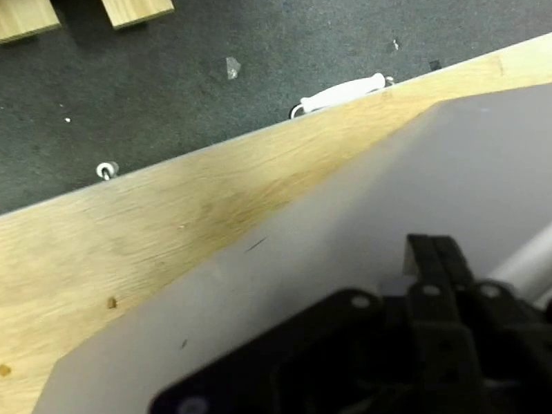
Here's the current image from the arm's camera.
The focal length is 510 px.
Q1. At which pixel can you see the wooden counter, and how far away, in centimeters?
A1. <90, 217>, 43.5 cm

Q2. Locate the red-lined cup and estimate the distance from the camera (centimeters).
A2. I can't answer that: there isn't a red-lined cup in the photo.

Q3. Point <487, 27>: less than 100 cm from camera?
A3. no

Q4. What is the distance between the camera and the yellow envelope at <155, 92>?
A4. I don't see any yellow envelope in this image.

